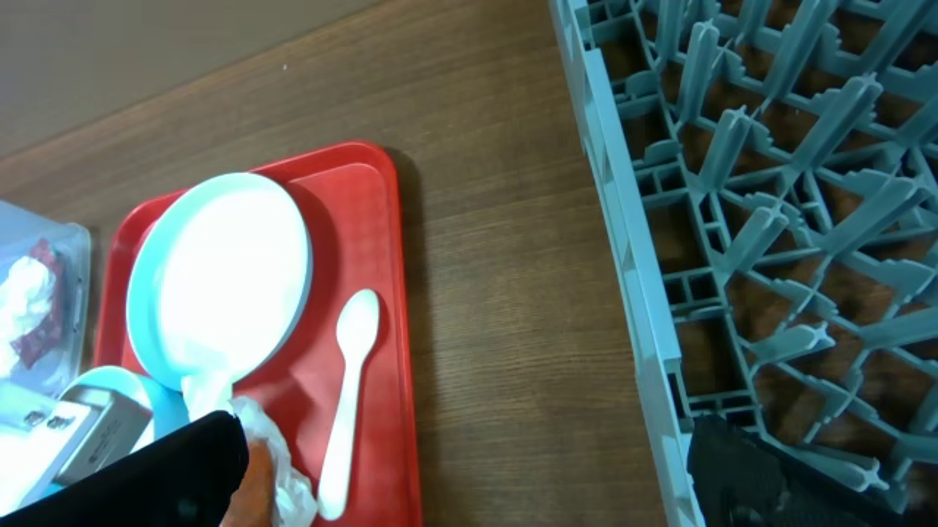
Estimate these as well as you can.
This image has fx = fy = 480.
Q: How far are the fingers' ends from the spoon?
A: Approx. 262 mm
